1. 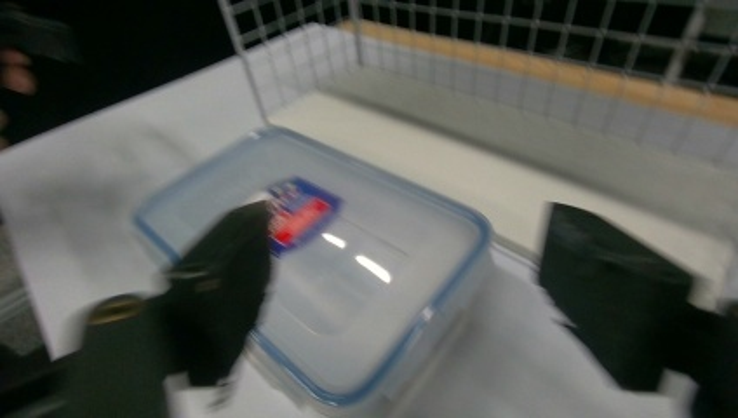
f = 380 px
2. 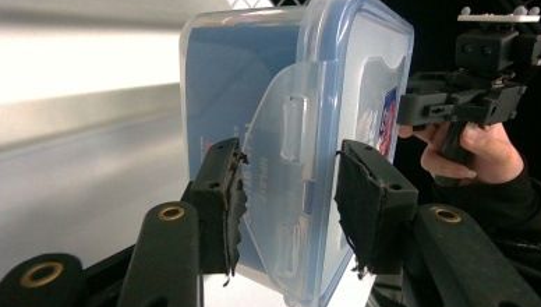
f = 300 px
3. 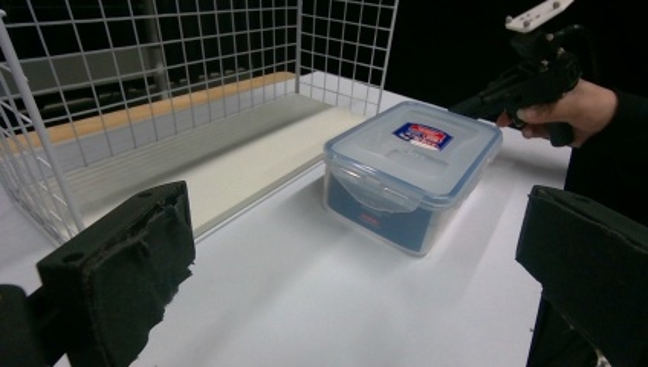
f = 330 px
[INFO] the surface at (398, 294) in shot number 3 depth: 25.4 centimeters
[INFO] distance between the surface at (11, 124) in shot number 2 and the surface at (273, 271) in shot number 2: 15.9 centimeters
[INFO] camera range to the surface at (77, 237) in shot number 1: 31.9 centimeters
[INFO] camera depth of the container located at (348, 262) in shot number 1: 18.6 centimeters
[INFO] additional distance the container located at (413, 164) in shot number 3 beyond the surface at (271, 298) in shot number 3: 5.5 centimeters
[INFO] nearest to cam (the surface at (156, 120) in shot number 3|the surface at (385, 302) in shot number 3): the surface at (385, 302) in shot number 3
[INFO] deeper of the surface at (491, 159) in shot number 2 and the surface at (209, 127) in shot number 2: the surface at (491, 159) in shot number 2
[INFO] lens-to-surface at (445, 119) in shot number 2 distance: 24.7 centimeters
